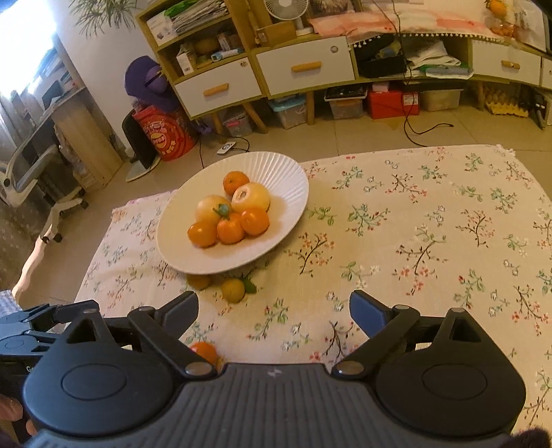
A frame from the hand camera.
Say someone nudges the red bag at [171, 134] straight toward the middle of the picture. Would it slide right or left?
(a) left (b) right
b
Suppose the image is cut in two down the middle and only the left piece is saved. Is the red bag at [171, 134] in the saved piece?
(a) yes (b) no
a
